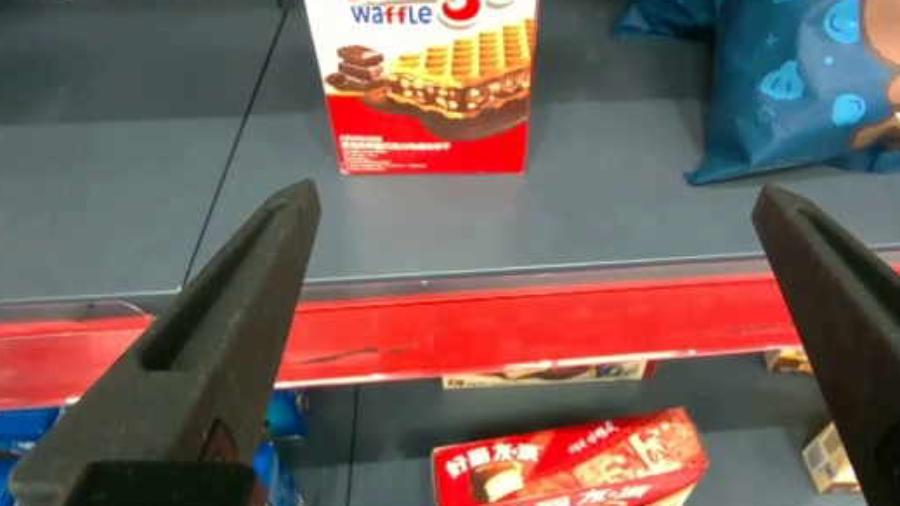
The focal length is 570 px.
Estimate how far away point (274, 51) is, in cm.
38.9
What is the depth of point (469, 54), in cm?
25.5
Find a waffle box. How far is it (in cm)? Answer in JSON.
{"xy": [425, 35], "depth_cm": 24.7}
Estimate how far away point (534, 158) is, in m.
0.315
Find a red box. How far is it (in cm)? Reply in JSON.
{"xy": [566, 461], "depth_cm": 50.6}
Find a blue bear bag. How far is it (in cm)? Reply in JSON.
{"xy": [866, 35], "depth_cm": 26.2}
